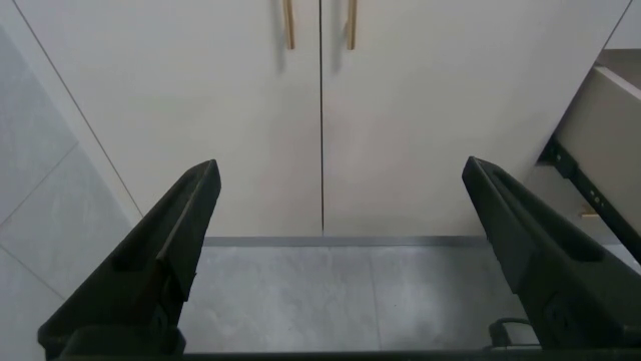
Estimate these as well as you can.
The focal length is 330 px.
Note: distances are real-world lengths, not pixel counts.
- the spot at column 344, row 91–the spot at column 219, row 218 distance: 410 mm
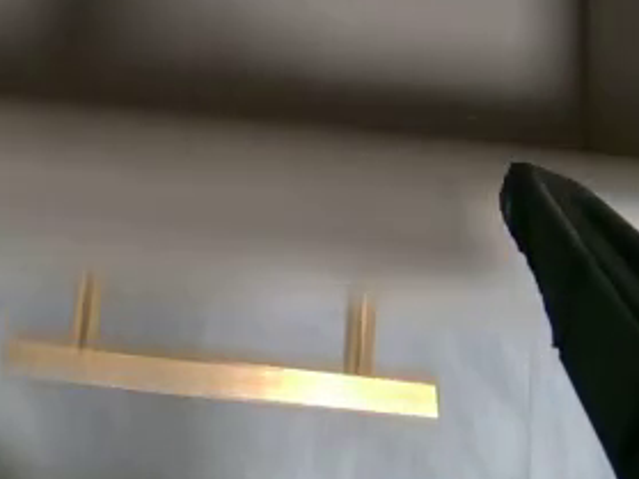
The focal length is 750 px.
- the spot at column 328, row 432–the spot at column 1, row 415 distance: 291 mm
